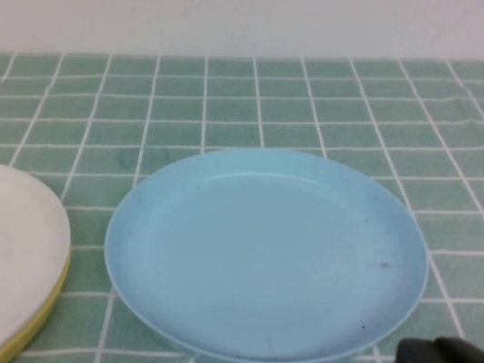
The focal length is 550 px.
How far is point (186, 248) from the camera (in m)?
0.346
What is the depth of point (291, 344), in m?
0.294
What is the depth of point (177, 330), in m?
0.297
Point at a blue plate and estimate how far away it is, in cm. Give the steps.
Location: (265, 254)
Edges: (104, 240), (427, 274)
Size in pixels = sqrt((427 - 104)^2 + (274 - 240)^2) = 325 px
Actual size ≈ 18.7 cm
Depth = focal length * actual size / size in pixels = 550 * 18.7 / 325 = 31.6 cm
